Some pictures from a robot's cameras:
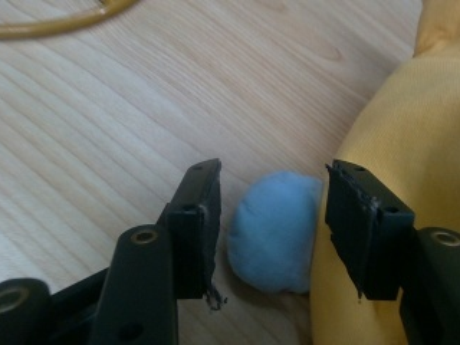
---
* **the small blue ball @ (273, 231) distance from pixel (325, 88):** 9cm.
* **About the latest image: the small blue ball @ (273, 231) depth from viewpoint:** 10cm.
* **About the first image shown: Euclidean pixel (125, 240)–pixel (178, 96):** 9cm.
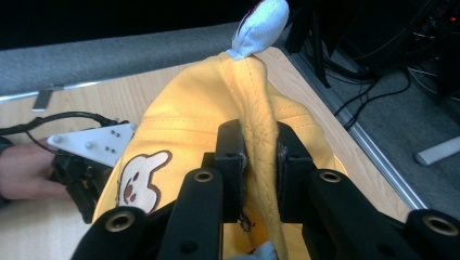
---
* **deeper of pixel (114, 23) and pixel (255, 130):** Pixel (114, 23).
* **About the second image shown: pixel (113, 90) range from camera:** 46cm.
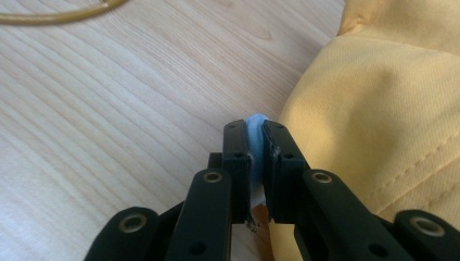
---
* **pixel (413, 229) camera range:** 5cm.
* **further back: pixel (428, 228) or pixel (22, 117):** Pixel (22, 117).
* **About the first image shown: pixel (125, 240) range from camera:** 7cm.
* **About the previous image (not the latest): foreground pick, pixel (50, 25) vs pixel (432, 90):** Pixel (50, 25).
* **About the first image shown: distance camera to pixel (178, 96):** 14cm.
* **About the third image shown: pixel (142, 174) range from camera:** 13cm.
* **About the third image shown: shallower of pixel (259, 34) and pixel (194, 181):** Pixel (194, 181).
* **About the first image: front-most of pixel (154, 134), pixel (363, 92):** Pixel (154, 134).
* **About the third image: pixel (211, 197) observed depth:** 6cm.
